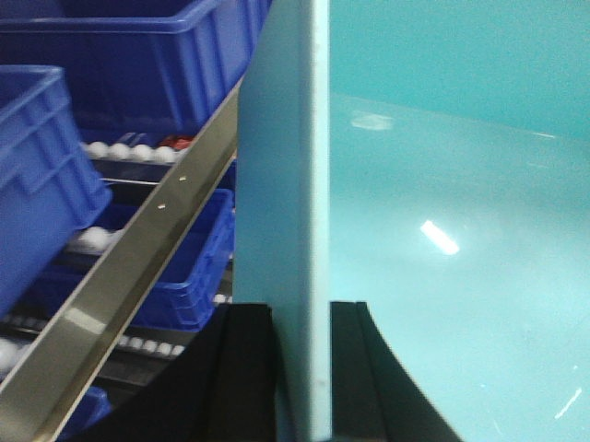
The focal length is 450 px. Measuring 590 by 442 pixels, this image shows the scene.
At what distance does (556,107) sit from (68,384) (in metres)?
0.458

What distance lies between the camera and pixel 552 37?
0.215 m

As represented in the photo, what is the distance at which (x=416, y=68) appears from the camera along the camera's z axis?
0.741 feet

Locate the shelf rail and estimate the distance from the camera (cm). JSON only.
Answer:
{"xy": [139, 250], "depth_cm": 51.2}

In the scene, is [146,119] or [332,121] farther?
[146,119]

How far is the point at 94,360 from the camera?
1.526 feet

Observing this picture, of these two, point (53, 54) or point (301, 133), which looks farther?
point (53, 54)

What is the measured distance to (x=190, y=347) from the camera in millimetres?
93

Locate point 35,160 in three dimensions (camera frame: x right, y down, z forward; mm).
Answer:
(-245, -40, 452)

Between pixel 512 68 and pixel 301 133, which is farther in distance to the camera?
pixel 512 68

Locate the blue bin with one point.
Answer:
(210,241)

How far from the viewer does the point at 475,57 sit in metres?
0.222

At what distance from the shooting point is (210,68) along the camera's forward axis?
0.651m

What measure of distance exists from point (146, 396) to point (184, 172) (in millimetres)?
520

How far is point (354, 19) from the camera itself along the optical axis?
0.704ft

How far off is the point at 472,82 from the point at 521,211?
0.233 ft

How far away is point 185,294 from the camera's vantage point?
853 millimetres

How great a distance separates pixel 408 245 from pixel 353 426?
157 mm

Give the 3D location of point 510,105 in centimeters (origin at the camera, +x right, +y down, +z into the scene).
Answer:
(11.8, -5.0, 24.0)
